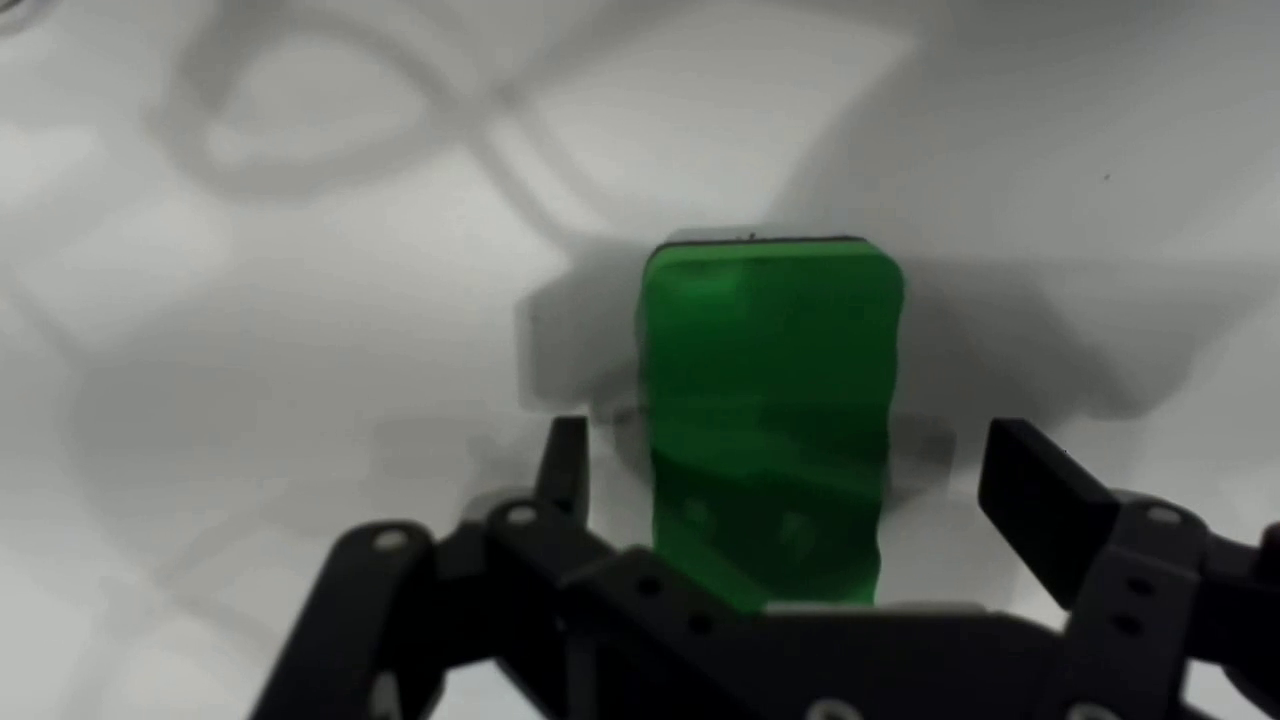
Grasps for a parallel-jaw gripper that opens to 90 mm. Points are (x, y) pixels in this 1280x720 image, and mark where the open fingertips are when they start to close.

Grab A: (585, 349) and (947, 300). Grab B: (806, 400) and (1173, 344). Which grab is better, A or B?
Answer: A

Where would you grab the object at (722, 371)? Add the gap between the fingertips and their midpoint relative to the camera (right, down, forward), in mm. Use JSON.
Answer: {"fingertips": [[605, 417], [918, 407]], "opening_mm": 75, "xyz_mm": [28, 12, 176]}

